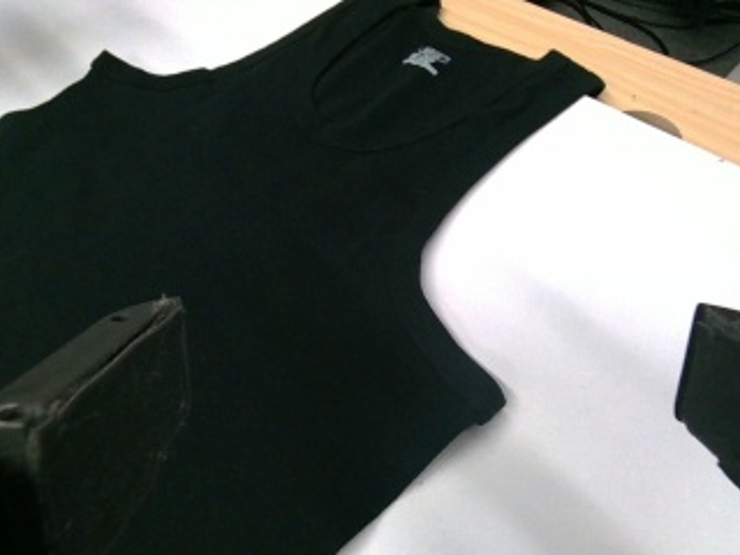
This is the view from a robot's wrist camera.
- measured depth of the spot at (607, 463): 19.9 cm
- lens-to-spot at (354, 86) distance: 34.3 cm
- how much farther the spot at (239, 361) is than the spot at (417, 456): 3.2 cm
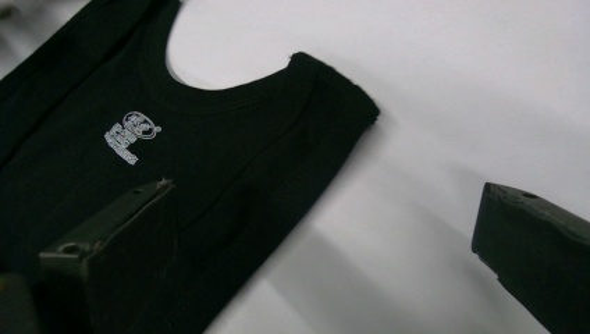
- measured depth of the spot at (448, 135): 12.3 cm
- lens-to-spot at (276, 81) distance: 15.0 cm
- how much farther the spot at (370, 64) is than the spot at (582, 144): 3.4 cm
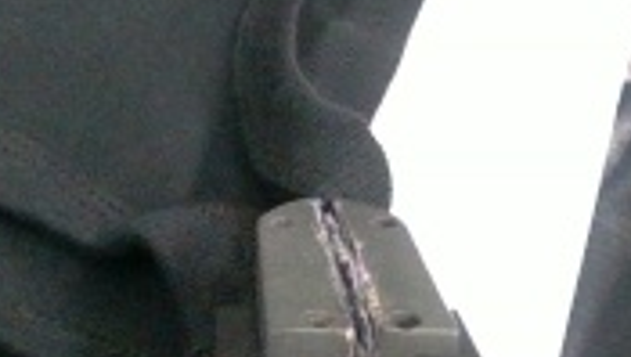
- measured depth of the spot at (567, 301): 18.9 cm
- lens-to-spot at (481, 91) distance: 21.3 cm
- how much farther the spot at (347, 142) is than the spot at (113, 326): 3.2 cm
